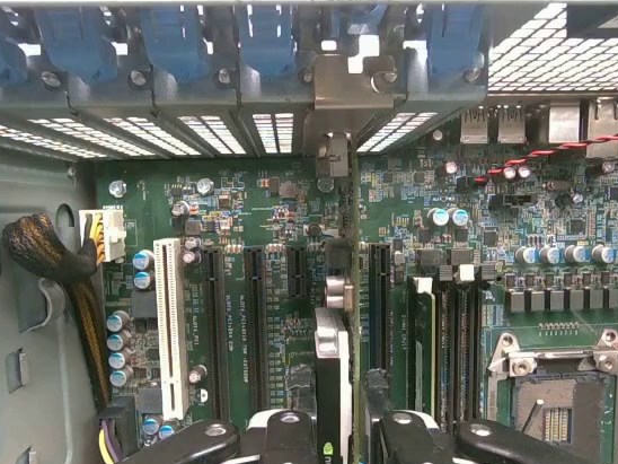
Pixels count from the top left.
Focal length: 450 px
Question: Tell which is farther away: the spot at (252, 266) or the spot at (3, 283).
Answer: The spot at (252, 266) lies farther out.

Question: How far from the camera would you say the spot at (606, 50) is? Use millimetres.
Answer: Its depth is about 138 millimeters.

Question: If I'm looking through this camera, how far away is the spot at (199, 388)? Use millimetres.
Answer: About 221 millimeters.

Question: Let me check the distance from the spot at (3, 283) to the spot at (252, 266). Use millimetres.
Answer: 101 millimeters or so.

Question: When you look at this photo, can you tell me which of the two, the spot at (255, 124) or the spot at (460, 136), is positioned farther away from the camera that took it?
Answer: Looks like the spot at (460, 136).

